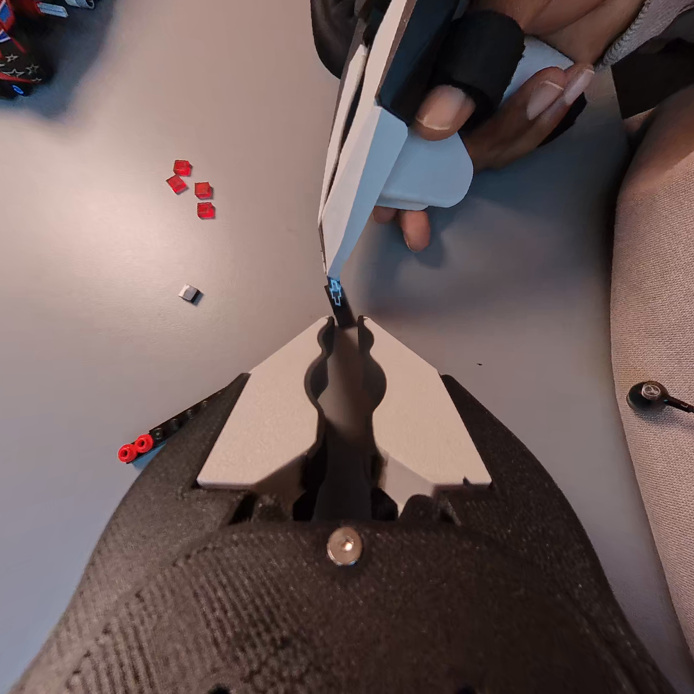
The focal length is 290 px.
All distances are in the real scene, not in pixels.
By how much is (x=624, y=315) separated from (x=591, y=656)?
166 millimetres

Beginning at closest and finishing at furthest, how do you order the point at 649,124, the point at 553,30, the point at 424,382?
the point at 424,382
the point at 553,30
the point at 649,124

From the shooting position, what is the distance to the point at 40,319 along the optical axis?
15.4cm

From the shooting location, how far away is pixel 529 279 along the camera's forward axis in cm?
16.4

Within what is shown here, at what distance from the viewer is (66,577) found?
12.7 cm

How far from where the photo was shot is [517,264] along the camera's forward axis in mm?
166

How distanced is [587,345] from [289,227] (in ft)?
0.580

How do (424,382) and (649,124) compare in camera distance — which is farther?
(649,124)

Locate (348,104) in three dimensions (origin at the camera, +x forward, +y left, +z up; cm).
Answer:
(12.7, -0.1, 10.6)

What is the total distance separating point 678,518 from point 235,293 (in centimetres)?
23.1

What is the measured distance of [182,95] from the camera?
19.1cm

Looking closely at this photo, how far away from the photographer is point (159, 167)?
177 mm

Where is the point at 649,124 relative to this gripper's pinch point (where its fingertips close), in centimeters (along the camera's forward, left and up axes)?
(2.2, -18.2, 11.9)

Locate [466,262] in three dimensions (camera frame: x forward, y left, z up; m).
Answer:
(0.166, -0.068, 0.048)

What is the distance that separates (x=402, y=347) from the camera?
0.357 feet

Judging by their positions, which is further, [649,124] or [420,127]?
[649,124]

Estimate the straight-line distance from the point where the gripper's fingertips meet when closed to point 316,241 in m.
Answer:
0.052

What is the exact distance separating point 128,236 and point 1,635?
19.0 centimetres

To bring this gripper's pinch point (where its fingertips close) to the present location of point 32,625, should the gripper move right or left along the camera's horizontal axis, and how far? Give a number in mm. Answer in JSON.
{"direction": "left", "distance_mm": 133}

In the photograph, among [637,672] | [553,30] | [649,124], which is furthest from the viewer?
[649,124]

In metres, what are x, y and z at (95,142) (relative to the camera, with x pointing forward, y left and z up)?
(0.180, 0.156, 0.126)

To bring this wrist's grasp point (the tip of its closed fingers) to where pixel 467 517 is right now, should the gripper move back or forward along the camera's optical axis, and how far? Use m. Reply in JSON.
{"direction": "back", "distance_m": 0.095}

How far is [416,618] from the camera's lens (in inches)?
1.67

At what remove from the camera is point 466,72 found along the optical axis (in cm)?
9.4

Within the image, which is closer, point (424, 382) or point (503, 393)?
point (424, 382)

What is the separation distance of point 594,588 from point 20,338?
0.239m

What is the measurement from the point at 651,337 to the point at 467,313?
0.267 ft
